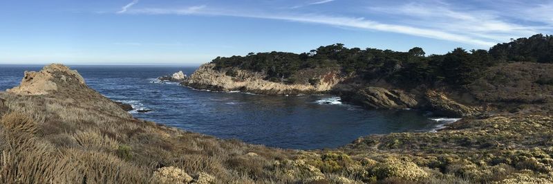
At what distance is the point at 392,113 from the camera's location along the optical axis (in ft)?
195

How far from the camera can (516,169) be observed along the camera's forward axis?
13.5 meters

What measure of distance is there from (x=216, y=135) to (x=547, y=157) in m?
33.0

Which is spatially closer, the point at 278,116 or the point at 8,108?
the point at 8,108

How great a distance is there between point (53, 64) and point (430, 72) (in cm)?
6780

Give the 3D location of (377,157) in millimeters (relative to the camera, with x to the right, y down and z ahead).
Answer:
(5491, 3566, 18812)

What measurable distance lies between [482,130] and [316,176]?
114 feet

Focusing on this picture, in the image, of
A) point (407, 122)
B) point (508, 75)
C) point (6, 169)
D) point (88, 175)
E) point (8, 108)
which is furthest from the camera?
point (508, 75)

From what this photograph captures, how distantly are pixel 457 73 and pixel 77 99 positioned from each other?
6422 centimetres

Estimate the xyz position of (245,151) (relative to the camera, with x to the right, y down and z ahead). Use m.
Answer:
(-1.47, 2.79, 16.08)

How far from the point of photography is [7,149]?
4.93m

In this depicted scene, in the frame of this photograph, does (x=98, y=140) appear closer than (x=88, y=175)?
No

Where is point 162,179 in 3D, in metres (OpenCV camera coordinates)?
(-1.92, 1.47, 5.79)

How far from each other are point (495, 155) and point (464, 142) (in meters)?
12.1

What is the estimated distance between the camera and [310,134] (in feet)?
141

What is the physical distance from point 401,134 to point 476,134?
6957 millimetres

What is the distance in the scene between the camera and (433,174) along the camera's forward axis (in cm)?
1163

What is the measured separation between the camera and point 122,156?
820 cm

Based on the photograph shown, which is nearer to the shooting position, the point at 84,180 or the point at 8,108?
the point at 84,180

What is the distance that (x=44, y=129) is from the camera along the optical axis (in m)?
11.1

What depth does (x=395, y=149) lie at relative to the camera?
2911 cm

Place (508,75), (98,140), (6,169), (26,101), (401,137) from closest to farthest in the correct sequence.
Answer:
(6,169), (98,140), (26,101), (401,137), (508,75)

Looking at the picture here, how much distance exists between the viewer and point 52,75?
46.2 meters
